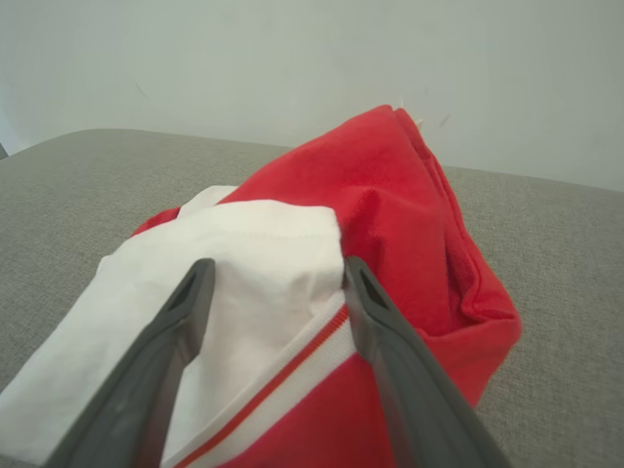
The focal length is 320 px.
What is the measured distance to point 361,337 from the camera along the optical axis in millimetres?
88

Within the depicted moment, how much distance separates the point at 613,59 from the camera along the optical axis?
0.38 meters

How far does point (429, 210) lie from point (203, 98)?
1.884ft

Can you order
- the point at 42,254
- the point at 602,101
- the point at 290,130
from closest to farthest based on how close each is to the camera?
the point at 42,254 → the point at 602,101 → the point at 290,130

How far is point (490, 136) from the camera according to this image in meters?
0.46

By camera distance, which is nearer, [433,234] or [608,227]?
[433,234]

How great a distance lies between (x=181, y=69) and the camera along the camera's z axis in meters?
0.58

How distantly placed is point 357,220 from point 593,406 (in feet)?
0.42

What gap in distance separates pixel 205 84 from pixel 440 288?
1.928 ft

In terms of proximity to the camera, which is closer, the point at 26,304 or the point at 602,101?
the point at 26,304

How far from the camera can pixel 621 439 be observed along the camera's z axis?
122 millimetres

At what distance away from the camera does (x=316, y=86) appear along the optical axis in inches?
20.16

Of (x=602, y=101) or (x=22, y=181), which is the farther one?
(x=602, y=101)

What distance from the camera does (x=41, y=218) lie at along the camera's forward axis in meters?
0.26

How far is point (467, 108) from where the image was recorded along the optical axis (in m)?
0.45

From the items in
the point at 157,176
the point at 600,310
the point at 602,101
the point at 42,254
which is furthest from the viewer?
the point at 602,101

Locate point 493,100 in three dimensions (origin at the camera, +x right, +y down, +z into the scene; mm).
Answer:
(235, -173, 438)

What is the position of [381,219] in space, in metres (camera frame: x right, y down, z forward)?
(0.028, -0.006, 0.130)

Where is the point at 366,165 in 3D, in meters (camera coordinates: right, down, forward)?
(0.024, -0.030, 0.145)

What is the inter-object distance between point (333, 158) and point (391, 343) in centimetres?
9.5

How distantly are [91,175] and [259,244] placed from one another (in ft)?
1.01

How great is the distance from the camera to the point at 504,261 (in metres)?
0.21

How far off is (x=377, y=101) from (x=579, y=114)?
0.819 feet
